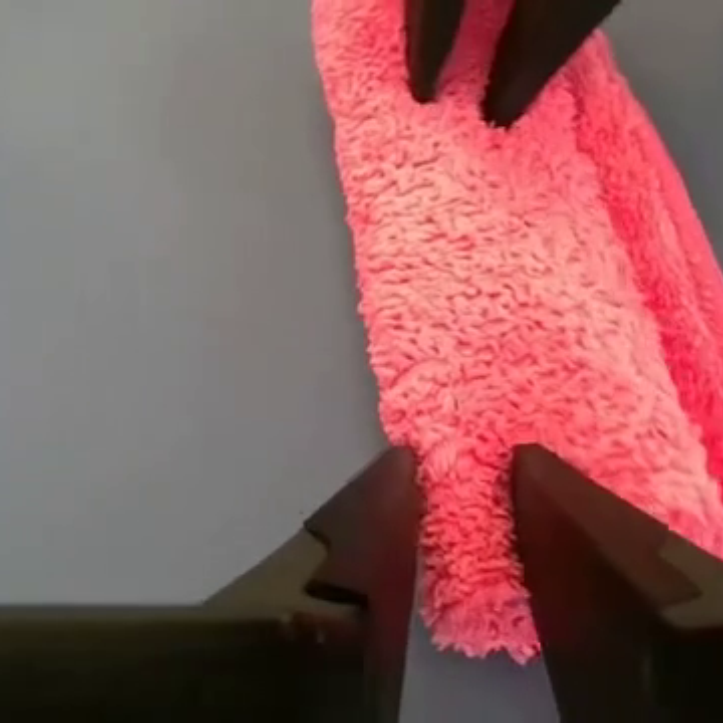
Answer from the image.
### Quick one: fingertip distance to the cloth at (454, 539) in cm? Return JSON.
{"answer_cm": 1.1}

